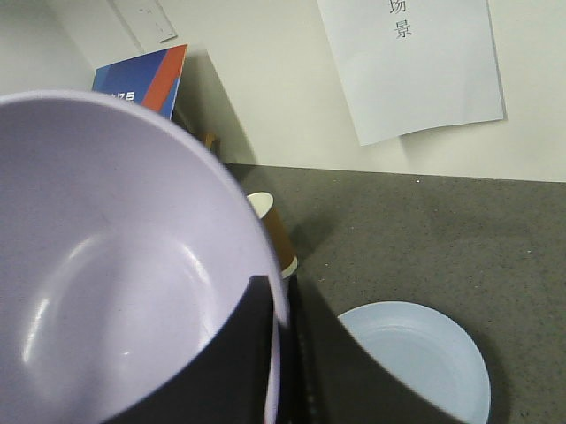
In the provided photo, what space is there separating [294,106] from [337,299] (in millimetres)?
425

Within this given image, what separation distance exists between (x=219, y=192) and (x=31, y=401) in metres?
0.100

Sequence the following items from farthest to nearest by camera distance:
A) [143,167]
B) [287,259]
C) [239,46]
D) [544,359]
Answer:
[239,46] > [287,259] > [544,359] > [143,167]

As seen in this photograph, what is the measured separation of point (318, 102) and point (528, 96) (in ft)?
1.186

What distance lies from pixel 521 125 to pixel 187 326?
0.607 m

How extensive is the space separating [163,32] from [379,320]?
0.772m

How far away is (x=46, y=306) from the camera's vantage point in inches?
6.47

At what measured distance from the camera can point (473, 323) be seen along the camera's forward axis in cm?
50.6

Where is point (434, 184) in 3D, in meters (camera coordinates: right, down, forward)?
(0.253, -0.022, 0.752)

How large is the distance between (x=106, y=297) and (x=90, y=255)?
17mm

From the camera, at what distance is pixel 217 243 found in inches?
5.96

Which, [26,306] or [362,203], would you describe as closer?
[26,306]

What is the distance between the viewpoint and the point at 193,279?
6.33 inches

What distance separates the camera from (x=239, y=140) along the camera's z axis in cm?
108.4

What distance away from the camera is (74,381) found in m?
0.158

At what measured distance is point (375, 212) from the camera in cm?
75.5

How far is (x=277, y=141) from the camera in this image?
3.272 ft

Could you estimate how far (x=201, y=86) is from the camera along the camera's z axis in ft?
3.358

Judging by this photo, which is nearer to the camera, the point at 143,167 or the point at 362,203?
the point at 143,167

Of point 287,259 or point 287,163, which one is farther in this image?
point 287,163

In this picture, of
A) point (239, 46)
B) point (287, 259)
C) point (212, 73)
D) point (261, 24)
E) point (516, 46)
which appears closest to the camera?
point (516, 46)

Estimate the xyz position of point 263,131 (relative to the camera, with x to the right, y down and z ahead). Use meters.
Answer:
(-0.052, -0.151, 1.003)

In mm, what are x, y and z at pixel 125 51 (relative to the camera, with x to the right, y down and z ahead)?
(-407, -369, 1119)
